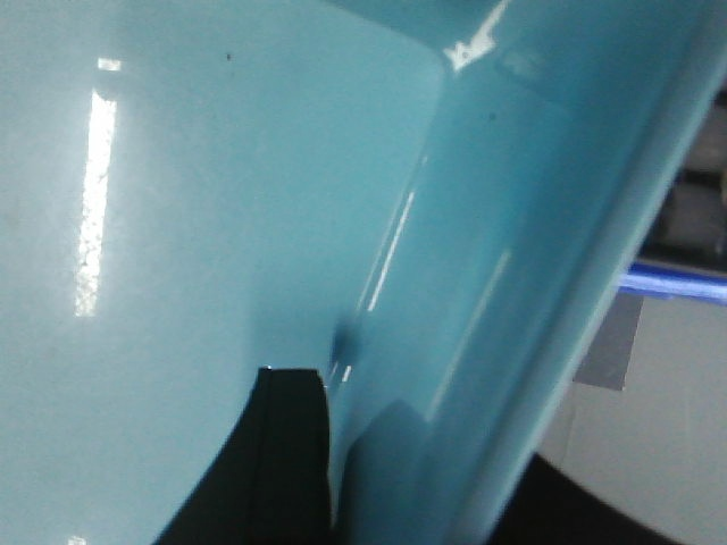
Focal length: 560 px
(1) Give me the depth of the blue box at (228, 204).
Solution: 5.0in
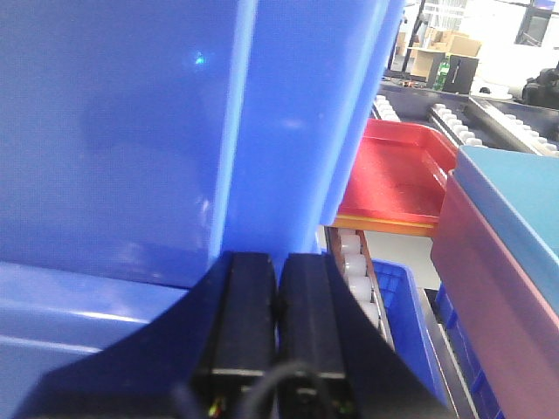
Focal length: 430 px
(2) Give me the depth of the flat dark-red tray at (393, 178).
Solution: 25.2in
